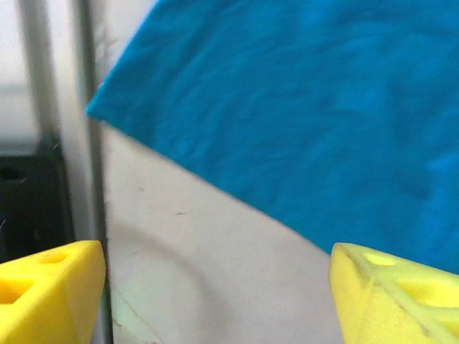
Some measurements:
### What's the sideways correction so the jaws line up with the wrinkled cloth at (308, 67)?
Measured left/right from the fingertips, the wrinkled cloth sits 3.6 cm to the right.

### How far is the wrinkled cloth from me, looking through this camera?
Seen from the camera, the wrinkled cloth lies at a depth of 13.8 cm.

